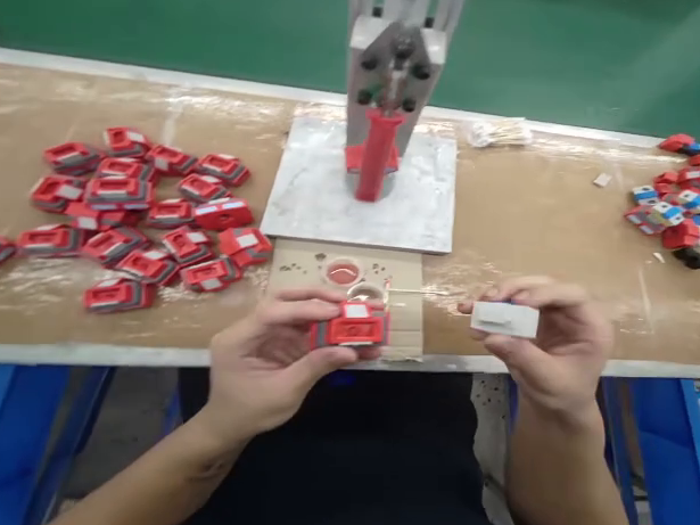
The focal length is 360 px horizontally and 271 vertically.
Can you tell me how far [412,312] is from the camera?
0.368m

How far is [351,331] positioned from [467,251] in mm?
224

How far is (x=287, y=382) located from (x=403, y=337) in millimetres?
162

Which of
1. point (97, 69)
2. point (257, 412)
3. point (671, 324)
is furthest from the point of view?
point (97, 69)

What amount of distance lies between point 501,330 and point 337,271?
20.8 centimetres

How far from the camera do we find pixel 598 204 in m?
0.416

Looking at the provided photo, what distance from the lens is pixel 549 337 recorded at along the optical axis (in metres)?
0.230

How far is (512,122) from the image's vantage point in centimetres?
42.1

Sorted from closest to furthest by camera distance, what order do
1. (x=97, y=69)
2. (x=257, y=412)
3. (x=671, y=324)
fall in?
(x=257, y=412), (x=671, y=324), (x=97, y=69)

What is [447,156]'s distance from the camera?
40.3cm

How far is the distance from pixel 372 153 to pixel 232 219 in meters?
0.197

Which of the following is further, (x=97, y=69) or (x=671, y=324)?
(x=97, y=69)

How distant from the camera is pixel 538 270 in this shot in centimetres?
39.2

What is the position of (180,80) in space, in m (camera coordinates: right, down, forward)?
(-0.206, -0.296, 0.437)

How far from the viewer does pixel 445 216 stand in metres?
0.382

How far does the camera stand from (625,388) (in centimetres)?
55.6

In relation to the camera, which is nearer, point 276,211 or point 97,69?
point 276,211

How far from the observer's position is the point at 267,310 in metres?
0.224

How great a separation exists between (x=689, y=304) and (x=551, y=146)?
31.6 centimetres

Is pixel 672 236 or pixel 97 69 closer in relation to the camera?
pixel 672 236

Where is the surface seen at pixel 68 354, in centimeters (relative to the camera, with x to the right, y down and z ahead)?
(-24.2, 10.2, 36.9)

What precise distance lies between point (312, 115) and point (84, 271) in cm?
31.6

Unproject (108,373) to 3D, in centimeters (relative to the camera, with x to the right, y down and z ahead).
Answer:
(-33.0, 20.0, 58.4)
